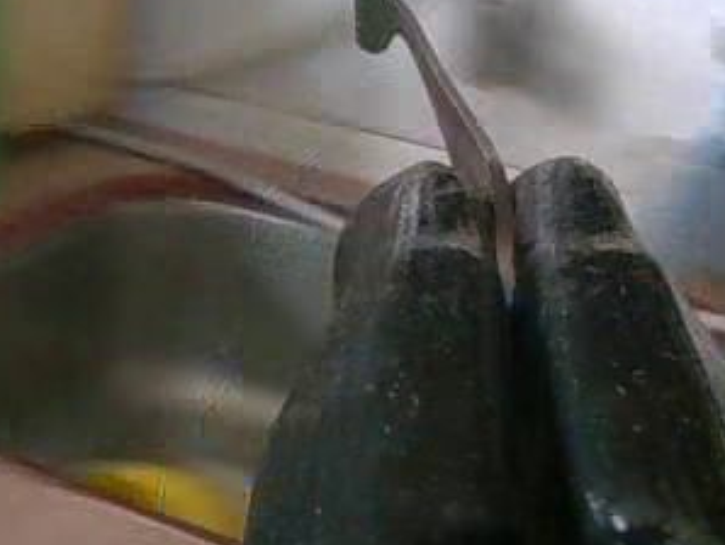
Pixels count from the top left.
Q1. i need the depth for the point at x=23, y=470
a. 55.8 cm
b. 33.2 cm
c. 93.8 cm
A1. b. 33.2 cm

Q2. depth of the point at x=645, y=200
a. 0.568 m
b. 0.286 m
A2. a. 0.568 m

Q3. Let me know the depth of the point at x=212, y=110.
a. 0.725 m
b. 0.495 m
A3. a. 0.725 m

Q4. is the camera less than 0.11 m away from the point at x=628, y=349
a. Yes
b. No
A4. a. Yes

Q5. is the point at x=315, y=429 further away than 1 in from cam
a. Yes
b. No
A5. a. Yes

